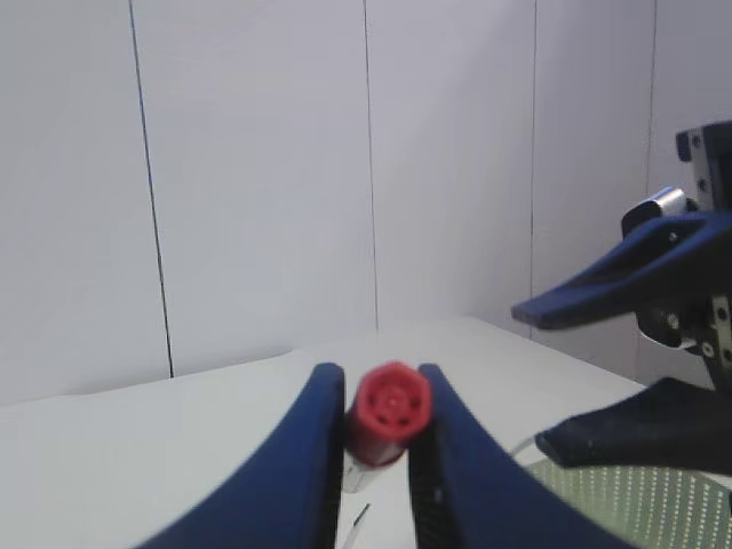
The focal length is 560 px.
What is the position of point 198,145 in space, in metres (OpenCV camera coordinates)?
(-0.275, -0.180, 0.924)

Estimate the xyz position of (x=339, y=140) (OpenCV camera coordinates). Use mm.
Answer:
(-51, -212, 1031)

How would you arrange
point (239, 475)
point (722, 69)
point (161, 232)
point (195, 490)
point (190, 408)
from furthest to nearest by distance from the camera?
point (722, 69) > point (161, 232) > point (190, 408) > point (195, 490) > point (239, 475)

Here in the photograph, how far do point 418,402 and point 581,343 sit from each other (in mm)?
1394

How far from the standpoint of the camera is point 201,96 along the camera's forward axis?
91.1cm

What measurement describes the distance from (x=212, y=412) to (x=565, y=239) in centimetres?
89.8

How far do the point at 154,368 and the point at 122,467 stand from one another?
0.291 m

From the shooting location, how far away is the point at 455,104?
44.33 inches

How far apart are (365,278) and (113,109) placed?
0.531 m

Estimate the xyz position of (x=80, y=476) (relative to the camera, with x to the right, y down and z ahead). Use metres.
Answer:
(-0.342, 0.264, 0.679)

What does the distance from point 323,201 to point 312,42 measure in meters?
0.276

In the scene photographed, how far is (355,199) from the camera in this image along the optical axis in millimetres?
1071

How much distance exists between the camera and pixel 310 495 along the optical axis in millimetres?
72

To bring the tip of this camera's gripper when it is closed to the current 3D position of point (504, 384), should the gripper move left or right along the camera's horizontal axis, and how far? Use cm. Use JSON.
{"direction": "right", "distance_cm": 21.2}

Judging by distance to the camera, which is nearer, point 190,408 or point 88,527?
point 88,527

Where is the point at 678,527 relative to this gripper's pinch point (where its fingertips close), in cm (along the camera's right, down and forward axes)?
(26.3, 19.9, 36.0)

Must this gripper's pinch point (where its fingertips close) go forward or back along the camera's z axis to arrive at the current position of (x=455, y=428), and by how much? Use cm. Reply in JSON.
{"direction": "back", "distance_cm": 3.0}

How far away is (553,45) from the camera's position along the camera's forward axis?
1.198m

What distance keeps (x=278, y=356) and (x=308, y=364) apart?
3.65 inches

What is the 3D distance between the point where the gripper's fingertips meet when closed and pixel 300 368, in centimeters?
87.6

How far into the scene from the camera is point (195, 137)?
91.9cm

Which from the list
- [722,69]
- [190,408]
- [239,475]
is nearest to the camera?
[239,475]

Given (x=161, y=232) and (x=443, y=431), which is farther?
(x=161, y=232)

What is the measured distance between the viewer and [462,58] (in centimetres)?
111.0

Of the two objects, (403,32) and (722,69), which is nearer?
(403,32)

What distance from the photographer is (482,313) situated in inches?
49.71

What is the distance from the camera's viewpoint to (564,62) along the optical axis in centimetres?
122.0
